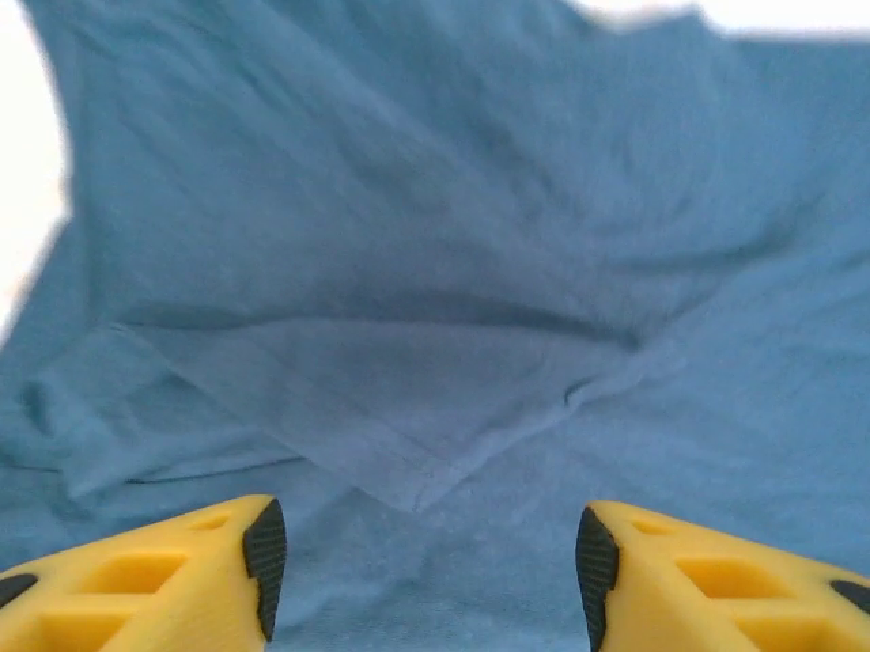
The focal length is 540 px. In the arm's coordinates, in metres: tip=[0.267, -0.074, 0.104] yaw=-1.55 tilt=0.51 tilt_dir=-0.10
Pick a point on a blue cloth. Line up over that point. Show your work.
Blue cloth: pixel (409, 450)
Where the gripper would land: (411, 444)
Offset right in the picture ≈ -0.001 m
Offset up in the picture ≈ -0.002 m
Picture right, in the arm's axes = (cos(yaw), sin(yaw)) = (cos(-1.55), sin(-1.55)) = (0.021, -1.000)
Picture up, in the arm's axes = (-sin(yaw), cos(yaw)) = (1.000, 0.021)
Move = offset right × picture right + offset up × picture up = -0.001 × (0.021, -1.000) + (-0.002) × (1.000, 0.021) = (-0.002, 0.001) m
Target = tip + move = (0.267, -0.074) + (-0.002, 0.001) = (0.265, -0.073) m
Distance to move = √((-0.002)² + 0.001²) = 0.002 m
Lined up already (within 0.02 m)? 0.002 < 0.02, so yes
